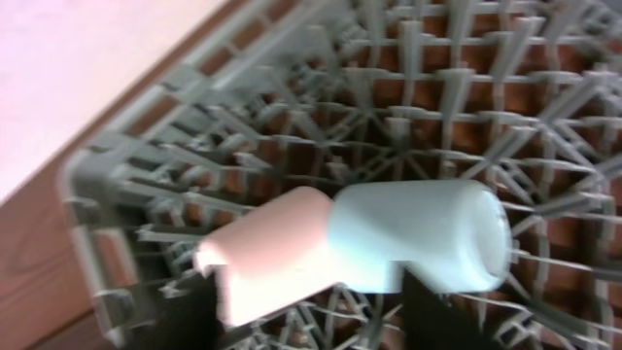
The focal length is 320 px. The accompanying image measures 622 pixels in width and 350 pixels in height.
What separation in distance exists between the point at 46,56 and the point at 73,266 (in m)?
0.250

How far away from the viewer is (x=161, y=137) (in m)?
0.339

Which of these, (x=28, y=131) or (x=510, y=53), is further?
(x=28, y=131)

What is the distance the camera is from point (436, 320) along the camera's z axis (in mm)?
77

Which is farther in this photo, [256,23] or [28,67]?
[28,67]

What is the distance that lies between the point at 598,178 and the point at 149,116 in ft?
1.277

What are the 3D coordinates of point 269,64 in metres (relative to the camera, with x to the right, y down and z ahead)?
(-0.040, -0.113, 0.328)

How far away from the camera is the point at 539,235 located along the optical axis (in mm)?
247

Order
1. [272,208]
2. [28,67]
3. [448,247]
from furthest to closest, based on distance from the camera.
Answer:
[28,67]
[272,208]
[448,247]

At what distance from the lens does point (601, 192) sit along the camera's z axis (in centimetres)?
24.0

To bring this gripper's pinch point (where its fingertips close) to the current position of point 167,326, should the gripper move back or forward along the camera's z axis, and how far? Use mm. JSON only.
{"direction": "back", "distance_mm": 36}

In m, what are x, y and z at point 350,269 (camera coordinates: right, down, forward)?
(0.026, 0.061, 0.198)

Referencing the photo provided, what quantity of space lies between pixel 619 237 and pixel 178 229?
37.1 cm

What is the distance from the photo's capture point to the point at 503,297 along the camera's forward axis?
252 millimetres

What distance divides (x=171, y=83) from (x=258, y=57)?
86 millimetres

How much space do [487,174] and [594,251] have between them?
9.3 cm

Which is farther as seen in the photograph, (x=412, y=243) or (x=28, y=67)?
(x=28, y=67)

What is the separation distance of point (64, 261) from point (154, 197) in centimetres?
16.2

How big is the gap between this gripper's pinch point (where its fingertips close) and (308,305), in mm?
208

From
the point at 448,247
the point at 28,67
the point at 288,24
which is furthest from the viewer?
the point at 28,67

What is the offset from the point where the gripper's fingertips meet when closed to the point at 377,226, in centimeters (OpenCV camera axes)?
(4.1, -0.4, 9.0)

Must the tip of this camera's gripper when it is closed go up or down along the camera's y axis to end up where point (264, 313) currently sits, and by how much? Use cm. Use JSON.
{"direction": "down", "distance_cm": 5.0}

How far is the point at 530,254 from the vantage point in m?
0.250

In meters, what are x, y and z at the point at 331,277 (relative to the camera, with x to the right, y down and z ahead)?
(0.016, 0.069, 0.210)

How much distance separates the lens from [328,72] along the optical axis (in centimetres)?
33.0

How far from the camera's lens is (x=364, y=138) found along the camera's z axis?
305 millimetres

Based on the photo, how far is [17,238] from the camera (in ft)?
1.416
